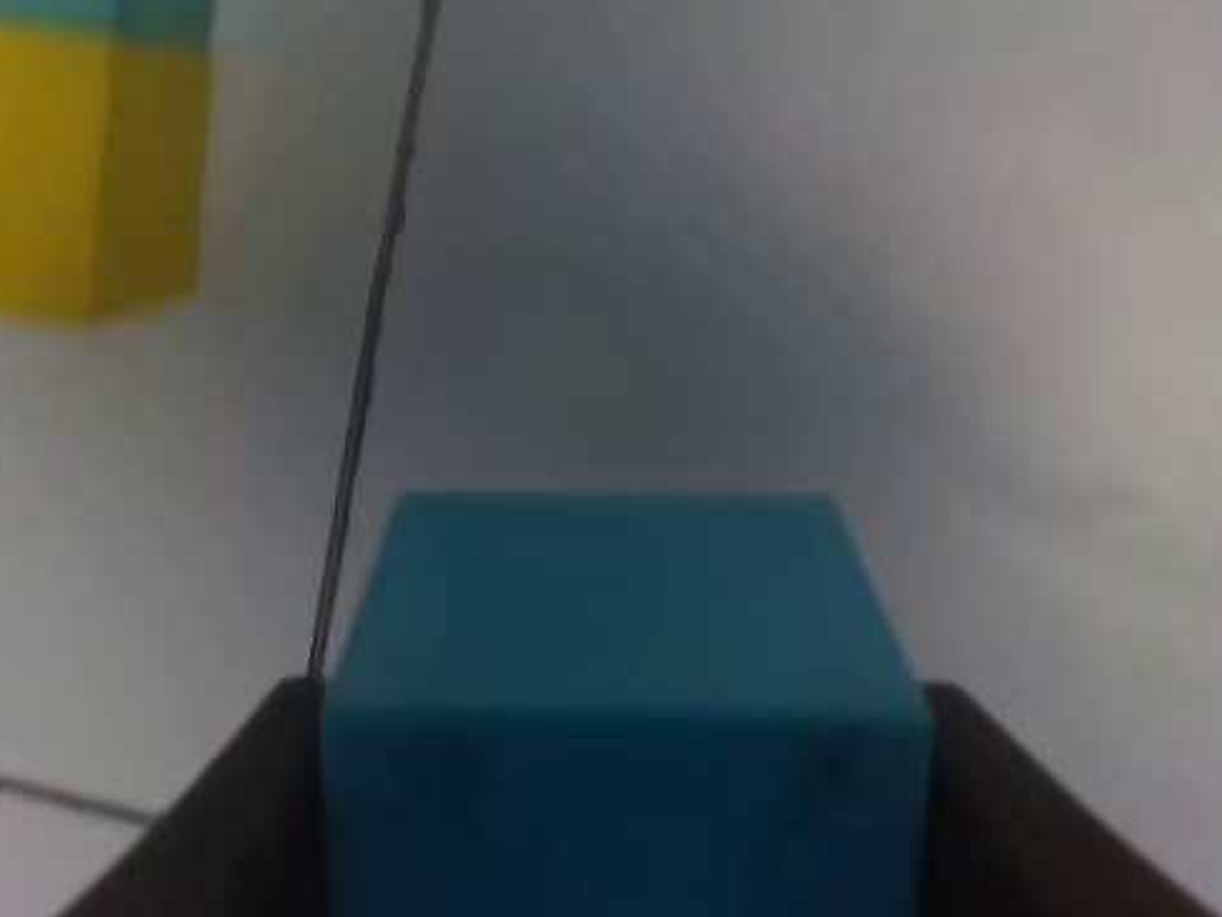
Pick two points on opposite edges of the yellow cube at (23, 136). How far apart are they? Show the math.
Real size: about 4.4 cm
Edges: (1, 311), (38, 31)
Size in the image = sqrt((38 - 1)^2 + (311 - 31)^2) = 282 px
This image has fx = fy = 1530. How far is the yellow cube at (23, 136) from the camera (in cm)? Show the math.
Depth = focal length * real size / size in the image = 1530 * 4.4 / 282 = 23.9 cm
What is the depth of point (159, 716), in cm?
29.6
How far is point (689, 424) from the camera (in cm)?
26.9
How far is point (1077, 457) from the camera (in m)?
0.257
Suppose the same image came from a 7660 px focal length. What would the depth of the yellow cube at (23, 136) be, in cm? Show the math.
Depth = focal length * real size / size in the image = 7660 * 4.4 / 282 = 119.5 cm
